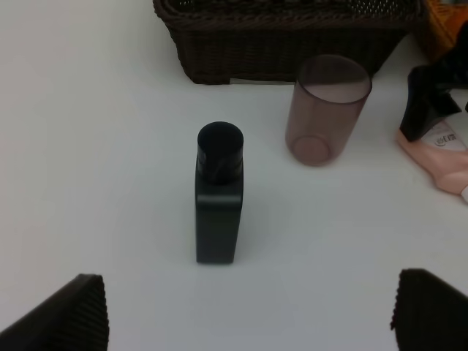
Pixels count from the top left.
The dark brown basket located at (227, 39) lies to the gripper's left.
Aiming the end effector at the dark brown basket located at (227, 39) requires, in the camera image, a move up.
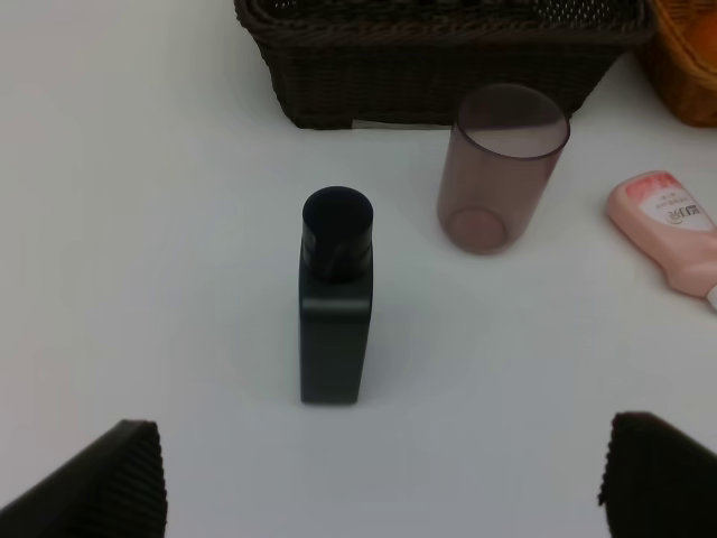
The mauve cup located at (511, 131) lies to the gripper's right.
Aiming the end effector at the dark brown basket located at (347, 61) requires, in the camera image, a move up.
